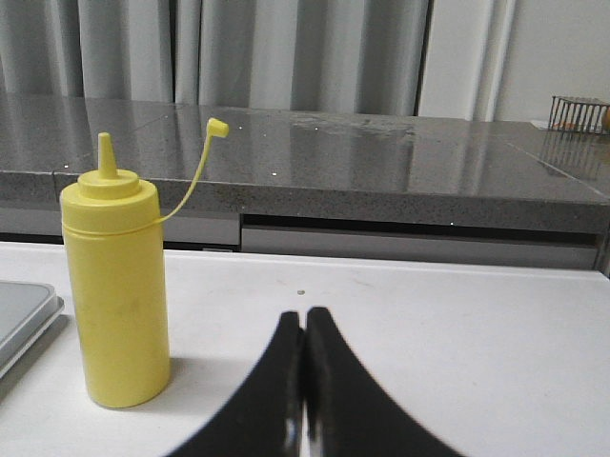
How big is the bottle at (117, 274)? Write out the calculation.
Actual span ≈ 19.8 cm
Edges: (100, 133), (133, 405)
Span in pixels = √((133 - 100)² + (405 - 133)²) = 274 px
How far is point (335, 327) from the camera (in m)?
0.10
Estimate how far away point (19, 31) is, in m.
1.10
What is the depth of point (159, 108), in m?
1.05
